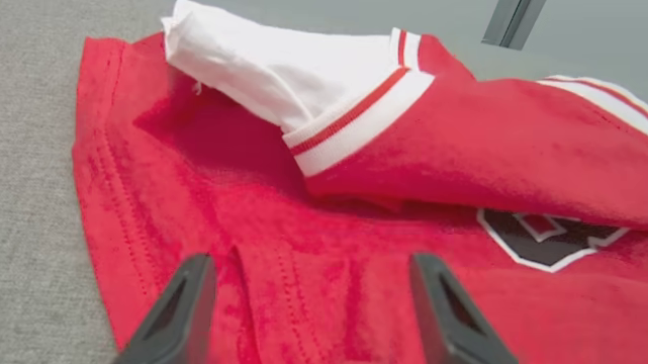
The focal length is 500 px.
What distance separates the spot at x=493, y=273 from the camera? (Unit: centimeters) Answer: Approximately 16.1 centimeters.
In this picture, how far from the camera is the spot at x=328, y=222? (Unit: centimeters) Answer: That's 18.5 centimeters.
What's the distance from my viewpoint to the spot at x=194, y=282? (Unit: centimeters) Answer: Looks like 9.2 centimeters.
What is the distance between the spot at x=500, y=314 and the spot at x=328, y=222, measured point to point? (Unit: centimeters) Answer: Straight line: 6.9 centimeters.
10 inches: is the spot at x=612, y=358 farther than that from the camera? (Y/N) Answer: N.
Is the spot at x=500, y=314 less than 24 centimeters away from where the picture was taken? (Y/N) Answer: Y.
